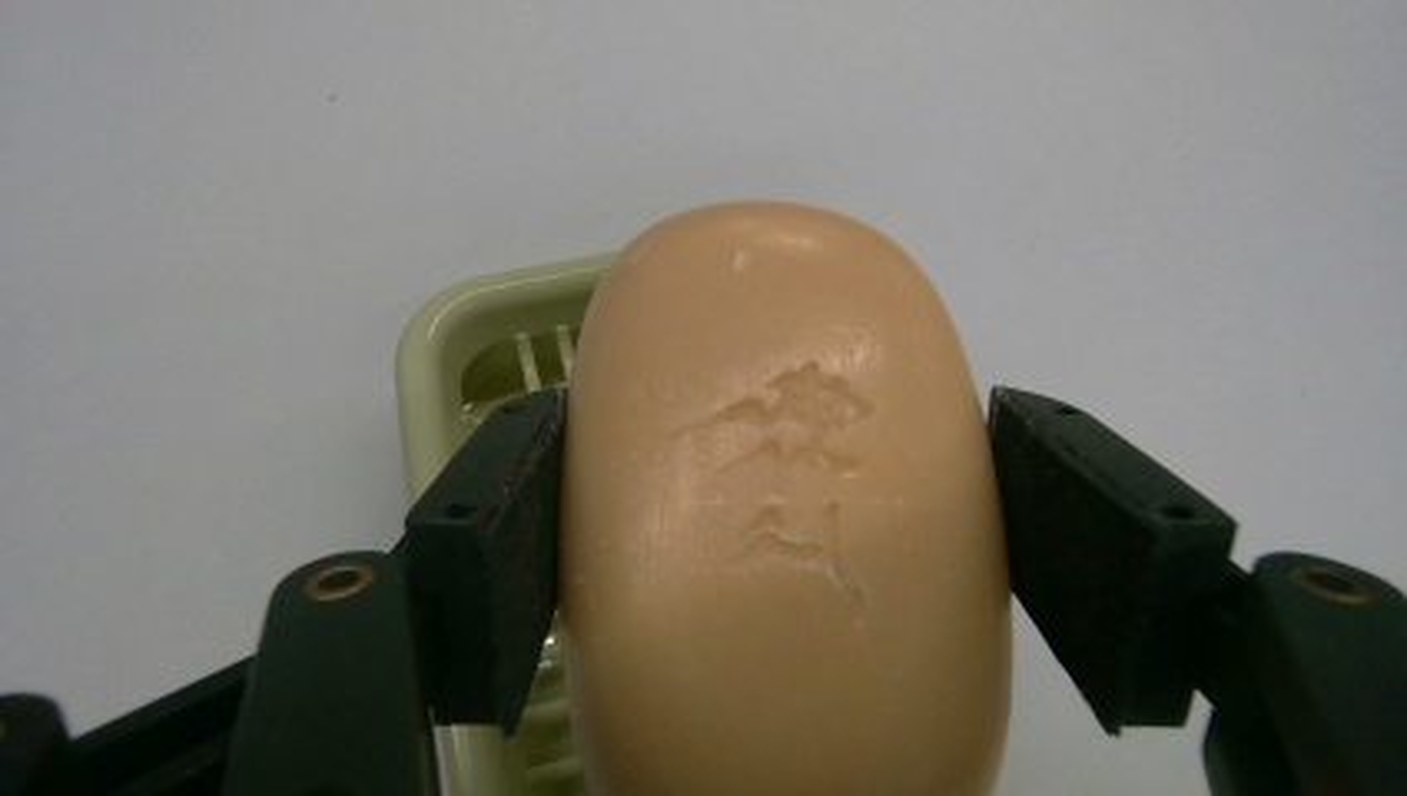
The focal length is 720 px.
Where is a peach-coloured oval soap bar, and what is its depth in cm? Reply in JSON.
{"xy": [784, 555], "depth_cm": 7.5}
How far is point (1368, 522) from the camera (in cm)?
17.4
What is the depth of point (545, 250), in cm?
19.3
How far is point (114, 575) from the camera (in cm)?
14.7
